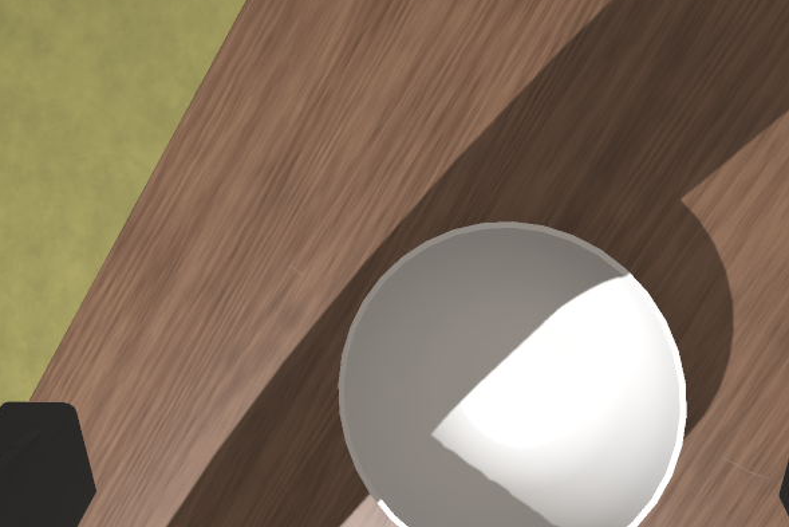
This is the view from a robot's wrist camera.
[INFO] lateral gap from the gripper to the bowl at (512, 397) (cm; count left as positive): -3
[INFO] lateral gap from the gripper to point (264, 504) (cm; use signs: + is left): 11
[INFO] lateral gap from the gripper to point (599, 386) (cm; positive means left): -7
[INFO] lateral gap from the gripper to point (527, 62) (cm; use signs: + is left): -4
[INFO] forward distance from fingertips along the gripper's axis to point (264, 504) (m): 0.26
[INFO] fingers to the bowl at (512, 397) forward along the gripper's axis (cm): 25
